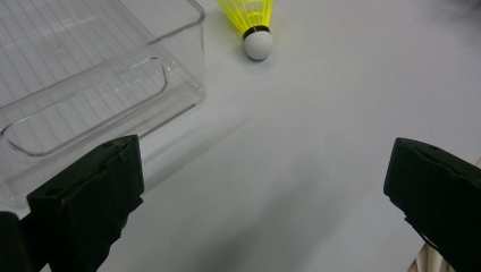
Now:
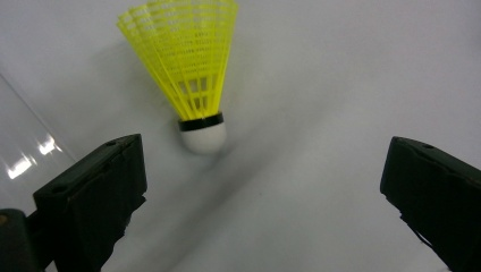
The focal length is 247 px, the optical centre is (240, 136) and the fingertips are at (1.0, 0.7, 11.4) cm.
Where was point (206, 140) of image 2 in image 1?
[259, 40]
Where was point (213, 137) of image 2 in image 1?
[264, 40]
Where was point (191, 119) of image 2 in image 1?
[247, 29]
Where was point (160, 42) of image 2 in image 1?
out of view
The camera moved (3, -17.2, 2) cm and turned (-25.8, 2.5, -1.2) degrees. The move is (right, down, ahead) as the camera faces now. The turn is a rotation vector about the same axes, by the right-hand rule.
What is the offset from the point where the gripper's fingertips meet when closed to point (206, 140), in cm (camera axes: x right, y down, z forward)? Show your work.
Match in image 1: (259, 40)
Lens distortion: small
Without the rotation = (259, 40) rotated by (25.8, -2.5, 1.2) degrees = (257, -128)
Disparity in y = -128 − 140 = -268 px
Pixels from centre = -128 − 136 = -264 px
Depth = (focal length × move down − pixels from centre × move ahead) ÷ disparity = (247 × (-17.2) − (-264) × 2) ÷ (-268) = (-4248.4 − (-528)) ÷ (-268) = -3720.4 ÷ (-268) = 13.9 cm
Right of the camera = (x − centre x) × depth ÷ focal length = (206 − 240) × 13.9 ÷ 247 = -1.9 cm
Down from the camera = (y − centre y) × depth ÷ focal length = (140 − 136) × 13.9 ÷ 247 = 0.2 cm
Offset = (right, down, depth) − fingertips = (-1.9, 0.2, 13.9) − (1.0, 0.7, 11.4) = (-2.9, -0.5, 2.5) cm
If I closed now, would that point be between the fingertips? no
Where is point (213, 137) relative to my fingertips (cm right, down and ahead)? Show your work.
Match in image 1: (264, 40)
Lens distortion: small
Without the rotation = (264, 40) rotated by (25.8, -2.5, 1.2) degrees = (264, -128)
Disparity in y = -128 − 137 = -265 px
Pixels from centre = -128 − 136 = -264 px
Depth = (focal length × move down − pixels from centre × move ahead) ÷ disparity = (247 × (-17.2) − (-264) × 2) ÷ (-265) = (-4248.4 − (-528)) ÷ (-265) = -3720.4 ÷ (-265) = 14.0 cm
Right of the camera = (x − centre x) × depth ÷ focal length = (213 − 240) × 14.0 ÷ 247 = -1.5 cm
Down from the camera = (y − centre y) × depth ÷ focal length = (137 − 136) × 14.0 ÷ 247 = 0.1 cm
Offset = (right, down, depth) − fingertips = (-1.5, 0.1, 14.0) − (1.0, 0.7, 11.4) = (-2.5, -0.6, 2.6) cm
If I closed now, would that point be between the fingertips? no
